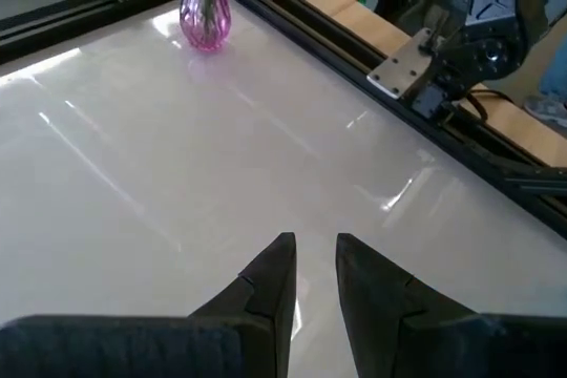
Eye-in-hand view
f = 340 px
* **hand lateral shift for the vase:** left: 108 mm
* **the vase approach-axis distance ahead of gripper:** 344 mm
